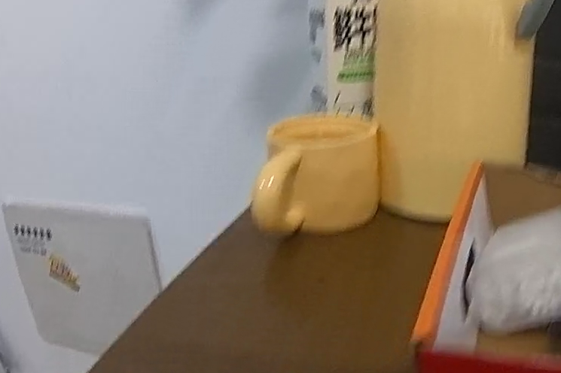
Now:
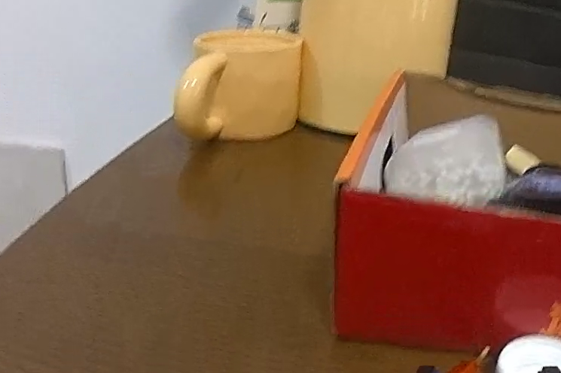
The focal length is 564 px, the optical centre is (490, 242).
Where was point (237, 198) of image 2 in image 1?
[322, 304]
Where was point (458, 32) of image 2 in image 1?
[536, 99]
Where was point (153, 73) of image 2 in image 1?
[233, 144]
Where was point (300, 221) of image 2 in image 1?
[385, 330]
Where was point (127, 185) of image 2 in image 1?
[211, 289]
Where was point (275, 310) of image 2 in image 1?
out of view
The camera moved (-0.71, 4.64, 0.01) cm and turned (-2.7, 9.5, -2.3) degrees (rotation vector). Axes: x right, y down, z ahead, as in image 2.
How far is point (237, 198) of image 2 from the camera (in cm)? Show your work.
Same point in image 1: (322, 304)
Lens distortion: too large to triangulate
Depth ~ 33.0 cm
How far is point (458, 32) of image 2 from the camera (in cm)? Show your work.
Same point in image 1: (536, 99)
Lens distortion: too large to triangulate
Depth ~ 57.5 cm
